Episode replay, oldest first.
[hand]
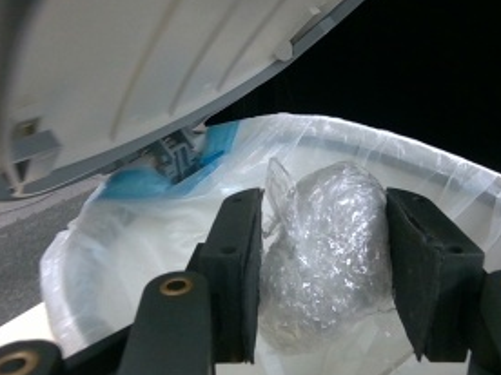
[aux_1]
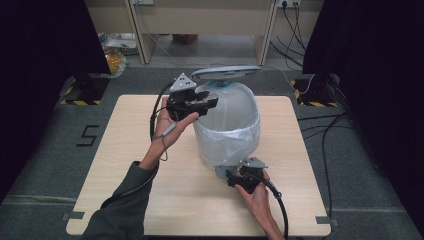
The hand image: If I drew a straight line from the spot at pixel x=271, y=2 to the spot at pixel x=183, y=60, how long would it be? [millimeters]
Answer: Just about 43 mm.
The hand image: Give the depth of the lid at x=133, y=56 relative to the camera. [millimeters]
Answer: It's about 130 mm away.
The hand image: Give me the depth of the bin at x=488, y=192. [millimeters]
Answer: The camera is 193 mm from the bin at x=488, y=192.
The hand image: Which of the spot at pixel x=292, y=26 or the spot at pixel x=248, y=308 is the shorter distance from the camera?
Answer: That's the spot at pixel x=248, y=308.
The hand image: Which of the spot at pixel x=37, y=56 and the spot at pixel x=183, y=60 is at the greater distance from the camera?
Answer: The spot at pixel x=183, y=60.
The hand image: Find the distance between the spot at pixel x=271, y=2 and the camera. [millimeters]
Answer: It's 160 mm away.
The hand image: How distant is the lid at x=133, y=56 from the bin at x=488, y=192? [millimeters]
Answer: Around 179 mm.
